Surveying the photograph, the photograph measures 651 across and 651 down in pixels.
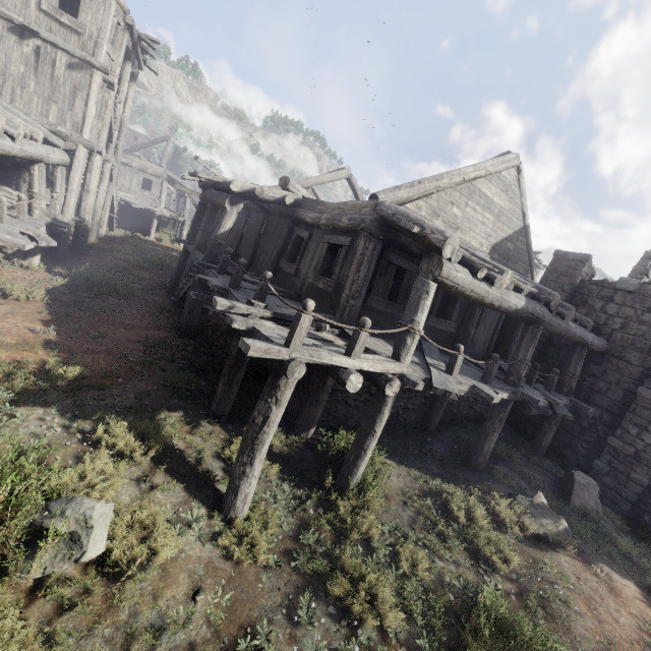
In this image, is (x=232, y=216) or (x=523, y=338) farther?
(x=232, y=216)

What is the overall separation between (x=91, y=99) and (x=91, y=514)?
1557 centimetres

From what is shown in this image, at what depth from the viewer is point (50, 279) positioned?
11289 millimetres

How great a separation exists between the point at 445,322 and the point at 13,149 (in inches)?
495

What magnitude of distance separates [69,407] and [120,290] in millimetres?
8161

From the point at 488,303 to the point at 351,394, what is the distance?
13.4 feet

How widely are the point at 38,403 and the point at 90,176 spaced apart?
14.0m

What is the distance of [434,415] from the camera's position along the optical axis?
35.3ft

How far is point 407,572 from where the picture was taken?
5.35 metres

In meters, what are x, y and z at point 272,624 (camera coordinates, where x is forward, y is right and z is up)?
(4.12, -0.68, -3.78)

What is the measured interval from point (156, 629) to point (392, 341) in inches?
272

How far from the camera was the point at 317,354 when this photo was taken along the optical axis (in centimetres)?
497

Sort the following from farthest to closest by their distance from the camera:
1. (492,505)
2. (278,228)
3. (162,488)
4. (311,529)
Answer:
(278,228) > (492,505) > (311,529) > (162,488)

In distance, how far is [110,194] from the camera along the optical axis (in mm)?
19281

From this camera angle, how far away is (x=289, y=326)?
691cm

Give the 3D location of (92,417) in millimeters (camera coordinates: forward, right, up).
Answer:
(5465, -3919, -1546)

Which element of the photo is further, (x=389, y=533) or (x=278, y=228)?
(x=278, y=228)

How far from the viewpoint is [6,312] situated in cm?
806

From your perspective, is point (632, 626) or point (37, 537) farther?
point (632, 626)

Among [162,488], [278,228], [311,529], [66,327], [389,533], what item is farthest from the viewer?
[278,228]

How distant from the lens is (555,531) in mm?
7207

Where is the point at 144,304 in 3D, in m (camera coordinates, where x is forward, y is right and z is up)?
(12.26, -6.80, 0.79)

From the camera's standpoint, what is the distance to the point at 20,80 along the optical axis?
11.8 meters
